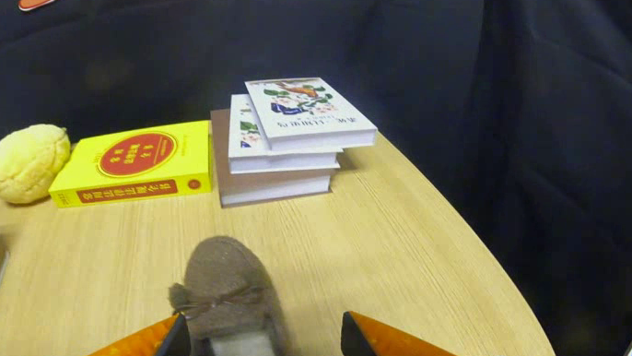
What's the distance from my viewpoint to the yellow plush at x=26, y=161?
a: 64.6 centimetres
b: 14.4 centimetres
c: 30.5 centimetres
Answer: c: 30.5 centimetres
depth check: the counter at x=404, y=259 beyond the brown slipper at x=234, y=333?
a: No
b: Yes
Answer: b: Yes
Find how much deeper pixel x=120, y=77 is than the yellow book at x=133, y=164 in this image.
a: 55.6 centimetres
b: 122.1 centimetres
c: 25.4 centimetres
d: 11.6 centimetres
Answer: d: 11.6 centimetres
Could you estimate how far pixel x=54, y=227 is from the camera?
a: 9.4 centimetres
b: 32.2 centimetres
c: 17.4 centimetres
Answer: b: 32.2 centimetres
